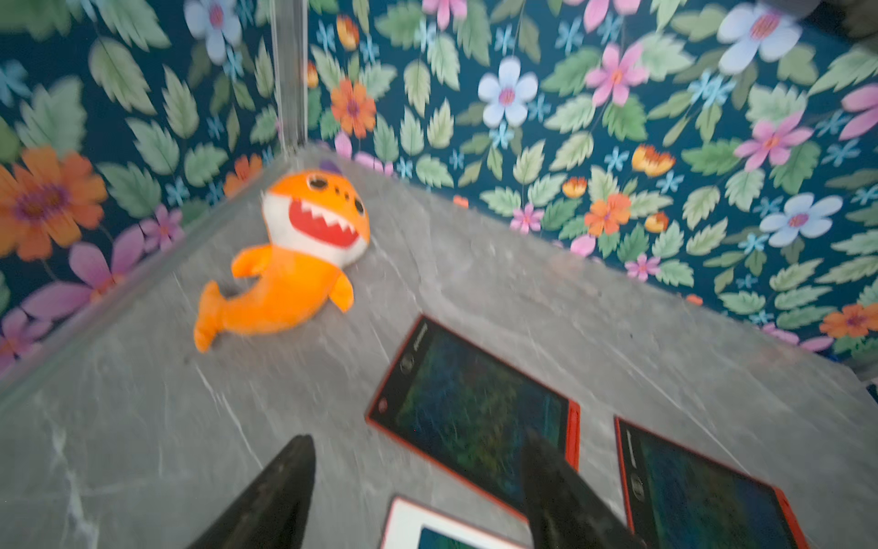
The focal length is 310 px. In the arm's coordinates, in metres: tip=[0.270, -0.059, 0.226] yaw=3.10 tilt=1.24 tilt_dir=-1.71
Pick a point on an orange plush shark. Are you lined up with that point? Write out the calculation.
Orange plush shark: pixel (315, 214)
Where the gripper would land if lowered straight down: (357, 531)
Gap right in the picture ≈ -0.094 m
Gap up in the picture ≈ 0.244 m
Picture right, in the arm's axes = (cos(yaw), sin(yaw)) = (cos(3.10), sin(3.10)) = (-0.999, 0.042)
Picture up, in the arm's axes = (-sin(yaw), cos(yaw)) = (-0.042, -0.999)
Move = gap right × picture right + gap up × picture up = -0.094 × (-0.999, 0.042) + 0.244 × (-0.042, -0.999) = (0.084, -0.248) m
Target = tip + move = (0.270, -0.059) + (0.084, -0.248) = (0.354, -0.307) m
Distance to move = √(0.084² + (-0.248)²) = 0.262 m
Lined up (within 0.02 m)? 0.262 ≥ 0.02, so no
